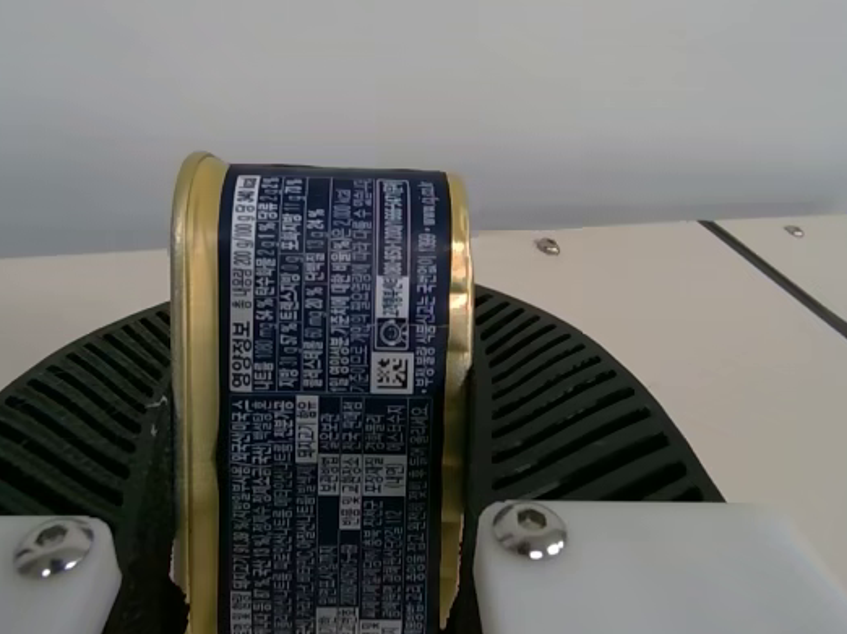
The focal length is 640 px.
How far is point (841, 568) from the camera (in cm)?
25.1
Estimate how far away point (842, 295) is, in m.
0.418
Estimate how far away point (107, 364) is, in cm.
10.3
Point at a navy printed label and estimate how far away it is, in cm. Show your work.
Position in the image: (333, 255)
Endpoints: (221, 412), (442, 412)
Size in pixels = 442 - 221 = 221 px
True size ≈ 3.5 cm
Distance from the camera = focal length × true size / size in pixels = 640 × 3.5 / 221 = 10.1 cm
